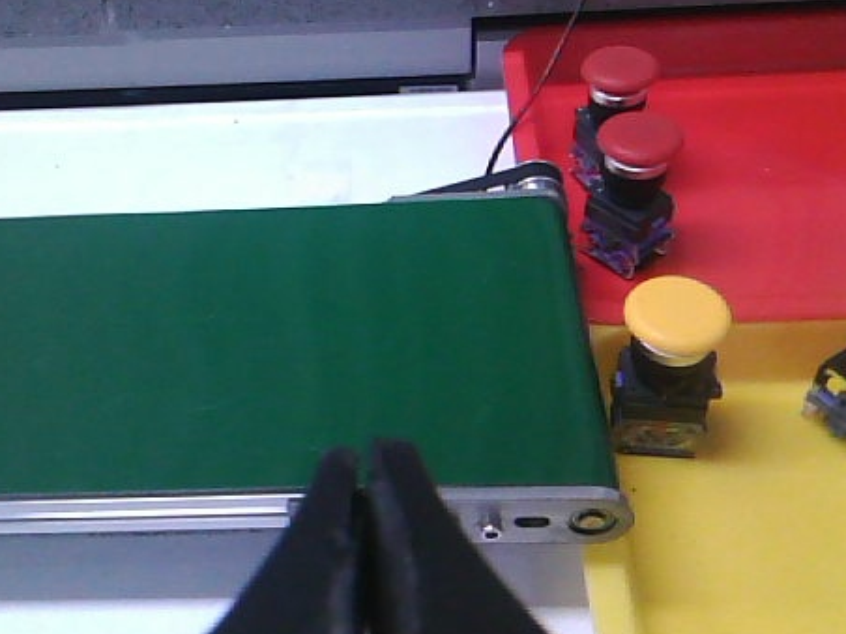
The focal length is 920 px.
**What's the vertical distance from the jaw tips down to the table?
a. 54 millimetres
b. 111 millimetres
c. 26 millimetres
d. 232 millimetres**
d

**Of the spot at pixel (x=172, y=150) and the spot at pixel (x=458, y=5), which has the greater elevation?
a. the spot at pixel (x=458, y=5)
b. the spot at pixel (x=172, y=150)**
a

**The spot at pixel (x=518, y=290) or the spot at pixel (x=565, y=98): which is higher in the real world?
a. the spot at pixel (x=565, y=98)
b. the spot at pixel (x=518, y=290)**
b

